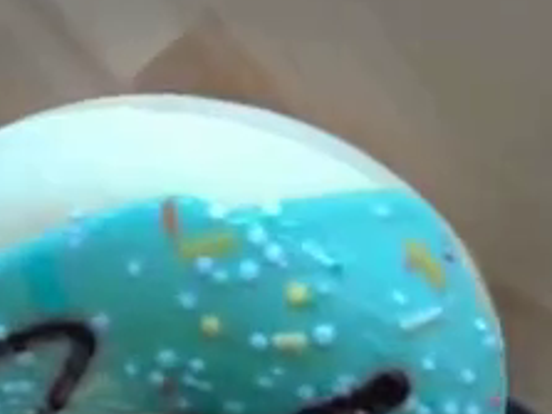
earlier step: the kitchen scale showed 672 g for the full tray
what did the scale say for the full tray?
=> 672 g
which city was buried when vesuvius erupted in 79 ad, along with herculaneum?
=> pompeii was buried in that eruption.
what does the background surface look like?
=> blurry brown, maybe wood
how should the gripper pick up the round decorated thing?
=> gently, by its outer edges
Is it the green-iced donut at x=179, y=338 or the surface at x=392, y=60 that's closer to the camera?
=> the green-iced donut at x=179, y=338
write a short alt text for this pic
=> a blurry close-up of a round, donut-like thing with teal and white on top, colorful sprinkles and dark curved lines.
